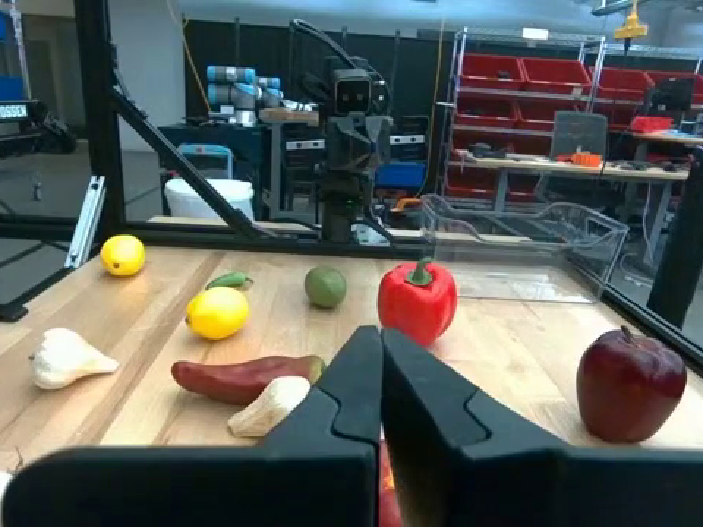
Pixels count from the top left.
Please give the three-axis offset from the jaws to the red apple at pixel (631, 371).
202 millimetres right, then 137 millimetres down, then 200 millimetres forward
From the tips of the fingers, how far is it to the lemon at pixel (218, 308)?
about 382 millimetres
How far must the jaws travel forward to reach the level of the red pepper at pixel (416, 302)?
about 328 millimetres
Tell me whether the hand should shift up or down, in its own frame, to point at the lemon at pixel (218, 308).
down
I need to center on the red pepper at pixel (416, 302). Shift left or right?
right
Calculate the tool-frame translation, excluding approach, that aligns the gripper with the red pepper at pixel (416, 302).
65 millimetres right, then 142 millimetres down
